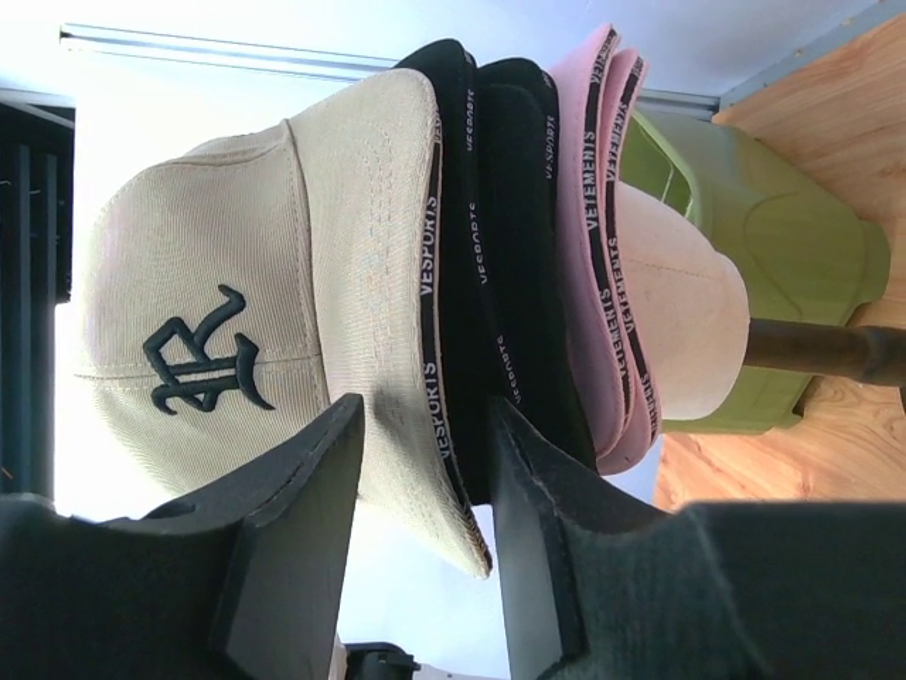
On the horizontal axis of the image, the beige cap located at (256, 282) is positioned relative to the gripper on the left.
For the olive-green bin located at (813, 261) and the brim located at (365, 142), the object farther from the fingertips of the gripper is the olive-green bin.
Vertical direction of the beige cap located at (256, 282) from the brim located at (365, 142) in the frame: down
